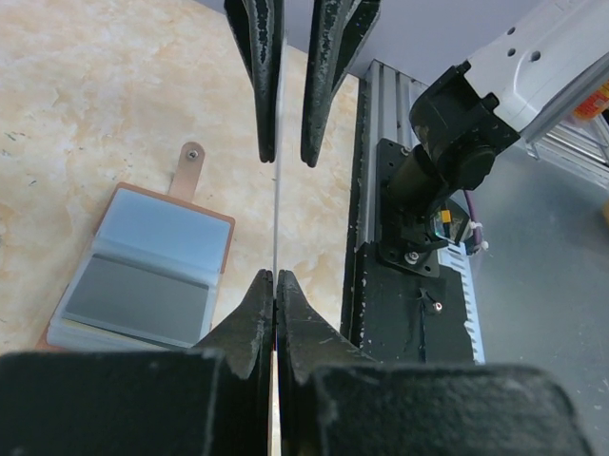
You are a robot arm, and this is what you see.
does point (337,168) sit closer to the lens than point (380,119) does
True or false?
true
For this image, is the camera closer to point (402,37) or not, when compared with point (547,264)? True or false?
false
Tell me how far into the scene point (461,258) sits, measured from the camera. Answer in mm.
Close to 465 mm.
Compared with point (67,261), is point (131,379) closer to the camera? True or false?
true
